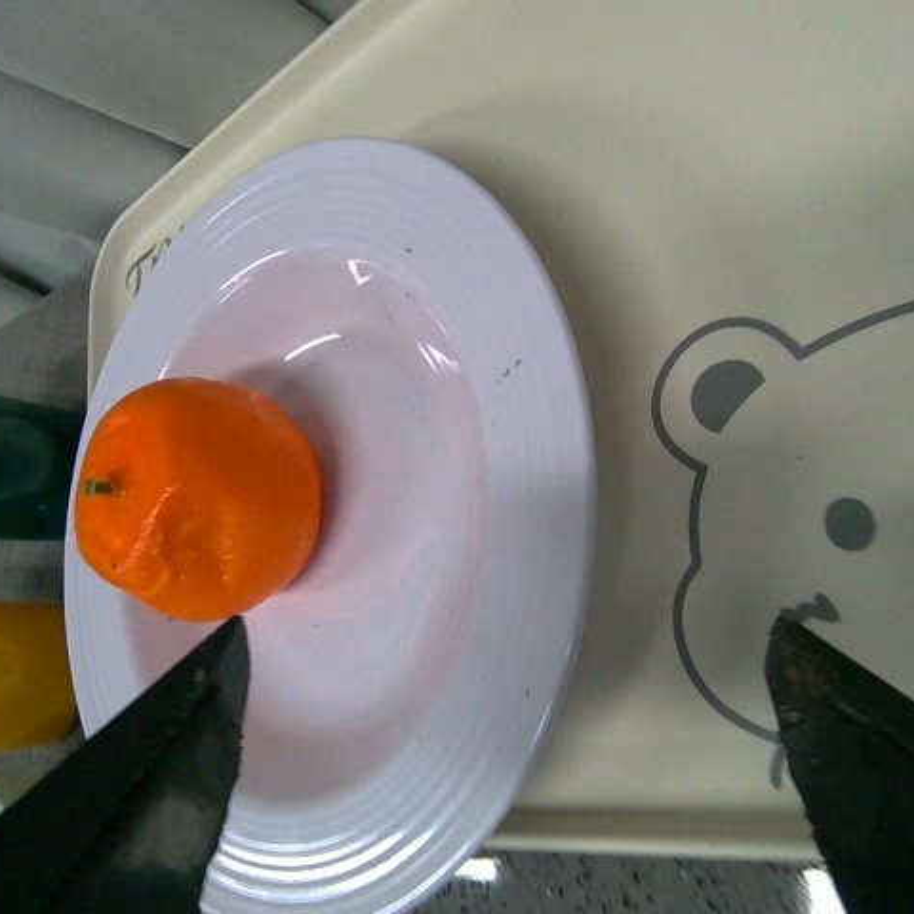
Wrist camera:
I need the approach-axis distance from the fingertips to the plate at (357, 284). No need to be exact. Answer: 15 cm.
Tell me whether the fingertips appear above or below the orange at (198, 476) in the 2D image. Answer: Below.
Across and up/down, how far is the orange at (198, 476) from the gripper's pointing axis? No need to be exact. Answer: 7 cm to the left and 4 cm down.
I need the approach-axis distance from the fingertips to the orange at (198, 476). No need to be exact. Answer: 10 cm.
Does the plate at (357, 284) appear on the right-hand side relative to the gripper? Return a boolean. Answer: False
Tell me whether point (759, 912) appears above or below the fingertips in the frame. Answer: Below.
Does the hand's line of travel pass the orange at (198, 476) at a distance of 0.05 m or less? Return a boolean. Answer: False
